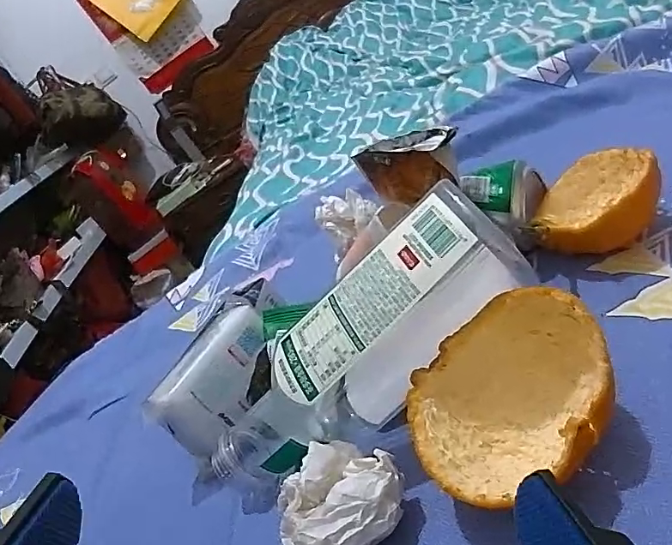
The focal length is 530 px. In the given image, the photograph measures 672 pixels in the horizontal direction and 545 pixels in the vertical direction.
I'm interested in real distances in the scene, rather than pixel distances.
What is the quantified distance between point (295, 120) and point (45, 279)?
1.009m

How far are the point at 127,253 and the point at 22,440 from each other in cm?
173.4

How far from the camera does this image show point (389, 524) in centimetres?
21.5

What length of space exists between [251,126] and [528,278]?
195.1 centimetres

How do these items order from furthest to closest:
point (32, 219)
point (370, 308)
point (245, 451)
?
point (32, 219) > point (245, 451) > point (370, 308)

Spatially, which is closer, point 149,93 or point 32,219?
point 32,219

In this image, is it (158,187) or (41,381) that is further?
(158,187)

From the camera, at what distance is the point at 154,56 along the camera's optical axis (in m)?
2.284

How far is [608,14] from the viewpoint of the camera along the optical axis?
2.474ft

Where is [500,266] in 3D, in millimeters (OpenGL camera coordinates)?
(75, 4, -234)

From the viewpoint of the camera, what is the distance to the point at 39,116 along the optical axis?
6.301ft

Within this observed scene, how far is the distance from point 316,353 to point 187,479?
175mm

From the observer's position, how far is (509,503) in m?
0.176

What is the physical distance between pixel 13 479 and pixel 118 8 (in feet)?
7.425

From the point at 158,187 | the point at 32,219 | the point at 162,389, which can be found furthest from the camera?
the point at 158,187

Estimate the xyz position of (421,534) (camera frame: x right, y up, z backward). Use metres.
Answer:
(0.042, -0.119, -0.222)

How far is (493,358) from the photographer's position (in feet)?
0.739

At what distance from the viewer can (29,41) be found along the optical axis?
2148mm

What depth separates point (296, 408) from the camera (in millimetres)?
296

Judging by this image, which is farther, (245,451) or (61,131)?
(61,131)

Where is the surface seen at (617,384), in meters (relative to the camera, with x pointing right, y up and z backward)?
(0.139, -0.051, -0.231)

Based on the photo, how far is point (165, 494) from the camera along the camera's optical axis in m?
0.352

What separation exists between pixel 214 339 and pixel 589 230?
25.1 cm
